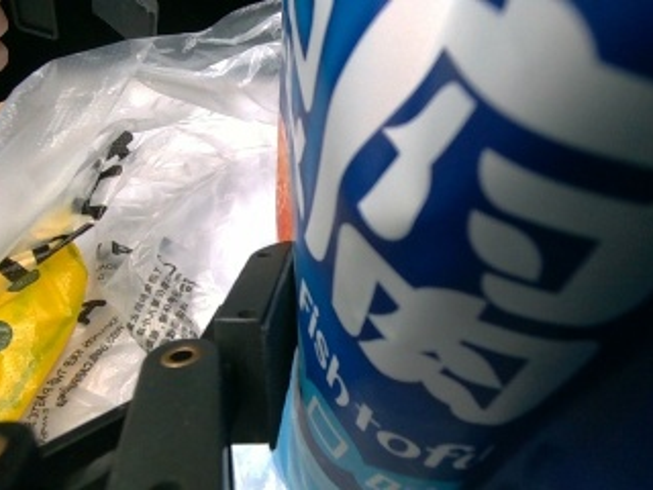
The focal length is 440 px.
From the camera's point of view, which is nearer: the spot at pixel (360,248) or the spot at pixel (145,178)?
spot at pixel (360,248)

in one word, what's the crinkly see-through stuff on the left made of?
plastic

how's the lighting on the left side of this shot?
it's uneven, with a very bright, washed-out patch in the middle of the left side and dark areas at the top.

Say the depth of the spot at pixel (76,176). [centimetres] No need to be exact. Number only.
16

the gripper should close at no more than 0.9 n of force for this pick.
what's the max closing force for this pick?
0.9 n

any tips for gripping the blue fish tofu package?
close the jaws gently and evenly so you don't crush it or let it slip.

